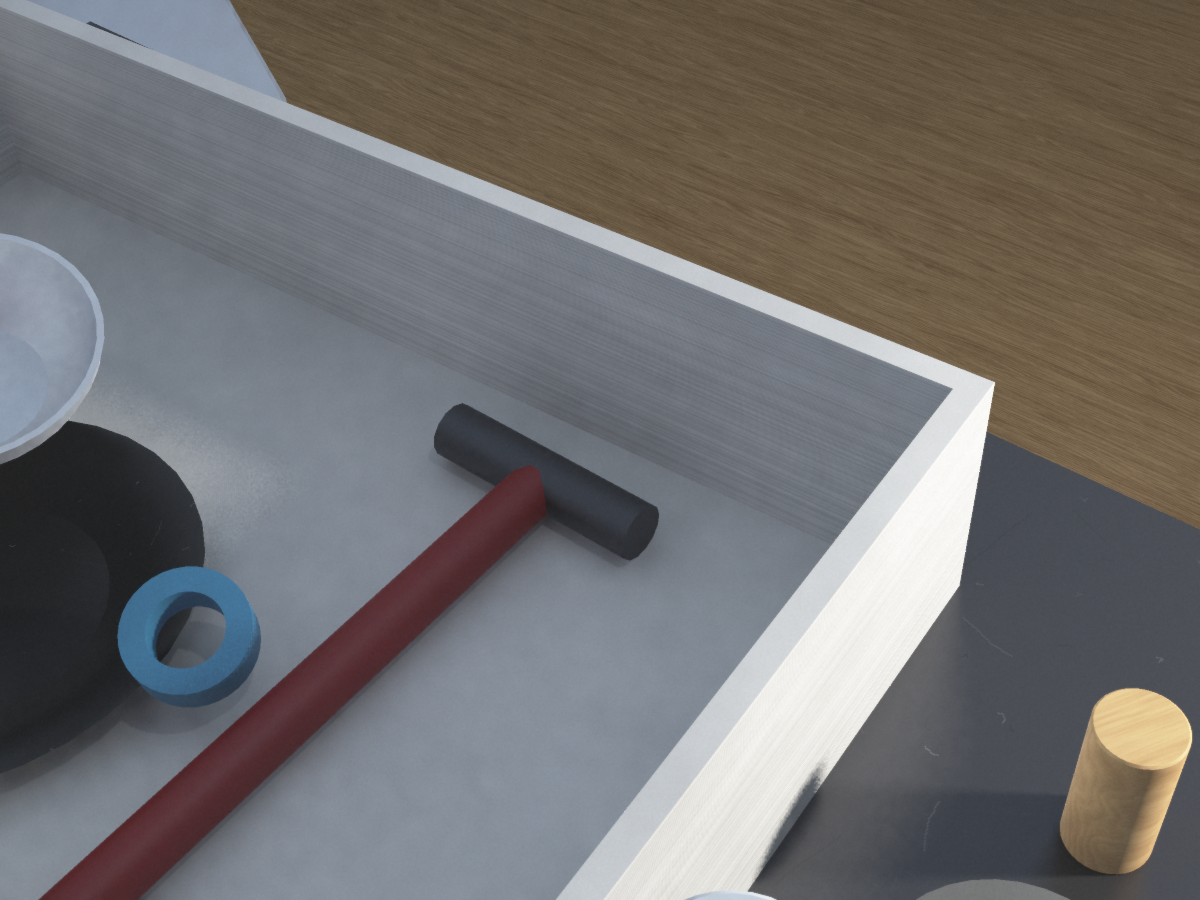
distance the cylinder seen at [1124, 780] and point [452, 767]
[cm] Leave out the unit.

25.4

How far apart, point to point, are point [246, 469] and point [390, 424]? [cm] Leave out the unit.

7.1

I'd like the distance from the camera to the cylinder seen at [1124, 780]. [cm] Leave out the unit.

56.7

Find the distance between the hammer seen at [366, 644] and the camera. [cm] Leave out the unit.

66.7

Looking at this photo, what's the depth of point [434, 653]? [cm] Leave out the unit.

69.2

